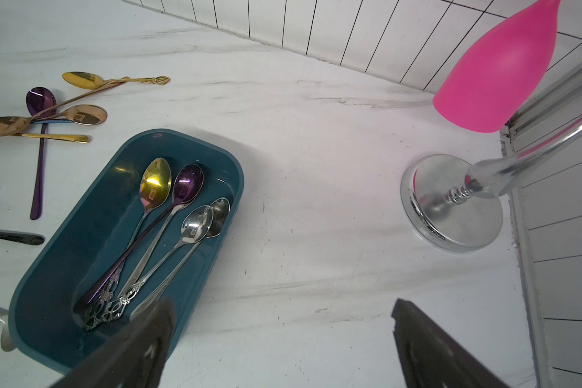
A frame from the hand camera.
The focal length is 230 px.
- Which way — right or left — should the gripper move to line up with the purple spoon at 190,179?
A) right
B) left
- B
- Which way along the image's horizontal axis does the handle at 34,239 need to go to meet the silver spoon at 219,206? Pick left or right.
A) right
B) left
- A
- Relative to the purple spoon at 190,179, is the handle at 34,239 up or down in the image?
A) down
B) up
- A
